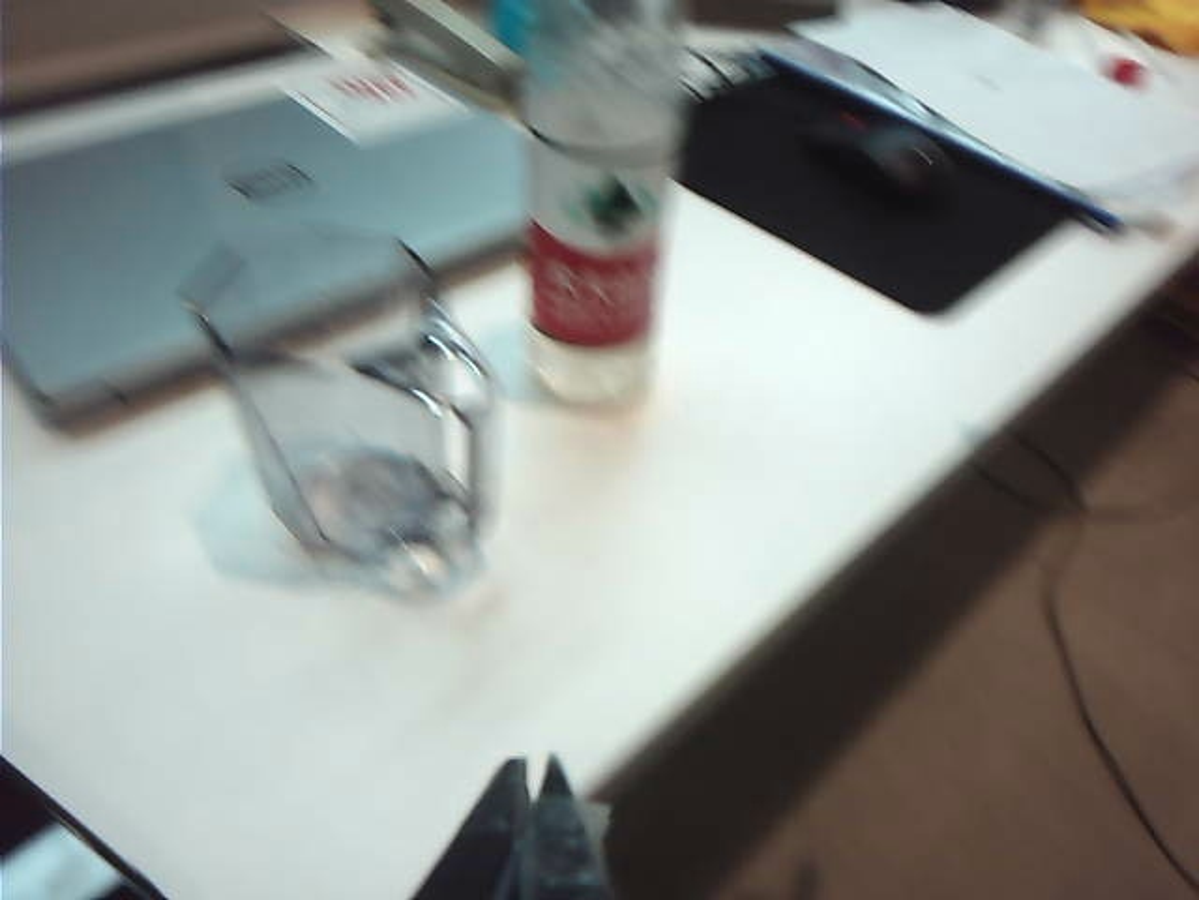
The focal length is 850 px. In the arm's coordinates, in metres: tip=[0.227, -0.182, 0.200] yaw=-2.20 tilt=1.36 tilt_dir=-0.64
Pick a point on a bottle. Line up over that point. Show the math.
Bottle: pixel (602, 83)
Where the gripper would land: below the image
Gap right in the image ≈ 0.001 m
Gap up in the image ≈ 0.268 m
Image right, in the arm's axes = (cos(yaw), sin(yaw)) = (cos(-2.20), sin(-2.20)) = (-0.589, -0.808)
Image up, in the arm's axes = (-sin(yaw), cos(yaw)) = (0.808, -0.589)
Move = gap right × image right + gap up × image up = 0.001 × (-0.589, -0.808) + 0.268 × (0.808, -0.589) = (0.216, -0.159) m
Goal = tip + move = (0.227, -0.182) + (0.216, -0.159) = (0.443, -0.341) m
Length of the move = √(0.216² + (-0.159)²) = 0.268 m
Lined up before the move (within 0.02 m)? 0.268 ≥ 0.02, so no
